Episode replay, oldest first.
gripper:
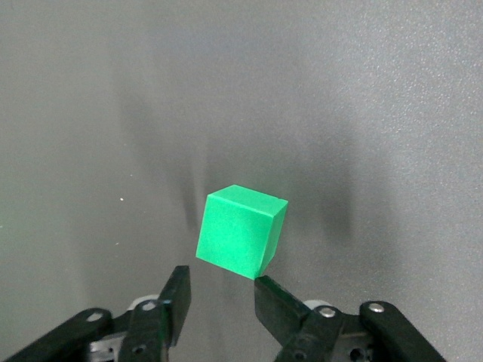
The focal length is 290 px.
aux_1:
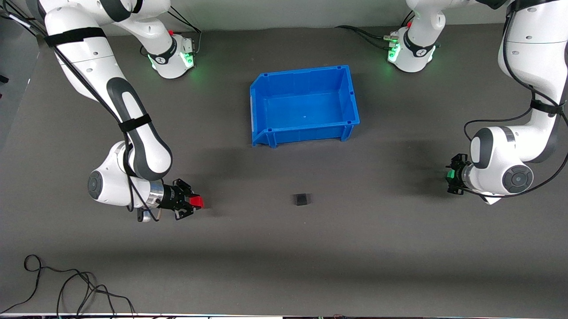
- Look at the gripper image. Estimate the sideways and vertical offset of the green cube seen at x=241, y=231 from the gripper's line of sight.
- 9 mm to the right and 41 mm up
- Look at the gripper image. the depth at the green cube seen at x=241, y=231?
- Around 142 mm
